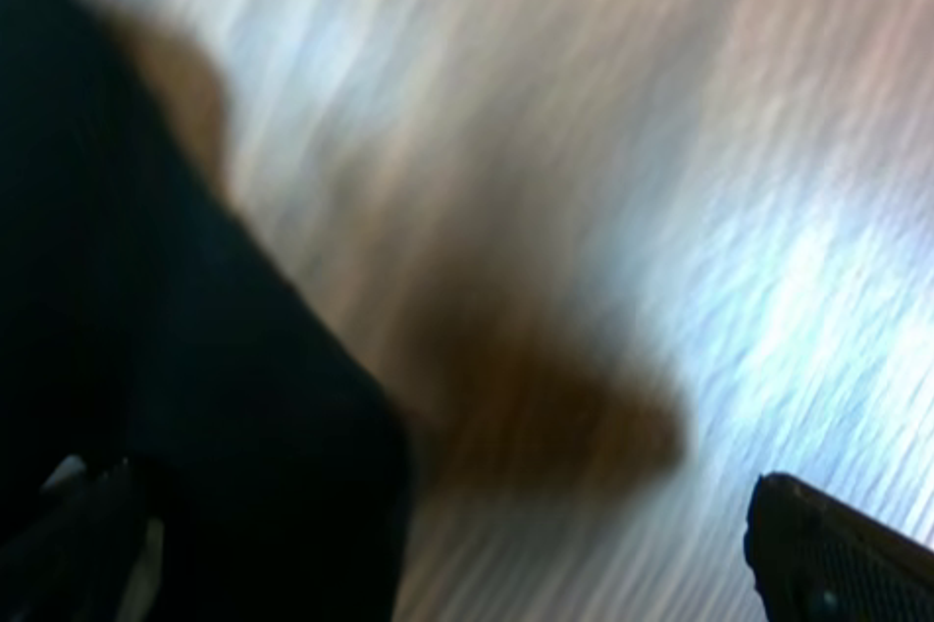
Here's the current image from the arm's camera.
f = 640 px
Input: how far to the black garment at column 61, row 316 from gripper tips in each direction
Give it in inches. A rough figure will do. Format: JSON Use signs: + is right and down and forward.
Output: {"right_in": -2, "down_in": -1, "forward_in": 1}
